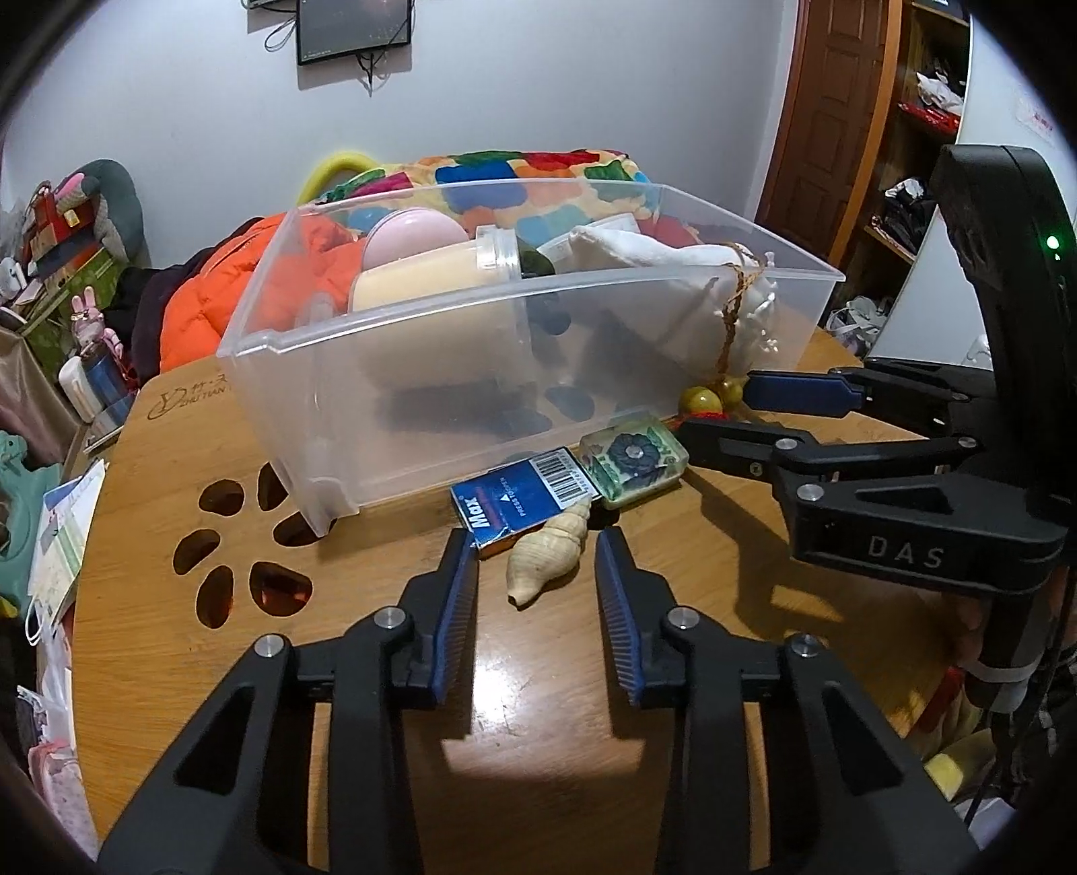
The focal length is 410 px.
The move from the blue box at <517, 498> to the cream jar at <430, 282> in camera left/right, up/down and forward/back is 3.2 cm left, 7.6 cm up and 0.1 cm forward.
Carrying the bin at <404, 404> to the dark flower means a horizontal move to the right in the frame.
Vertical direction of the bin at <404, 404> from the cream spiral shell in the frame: up
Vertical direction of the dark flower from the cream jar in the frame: down
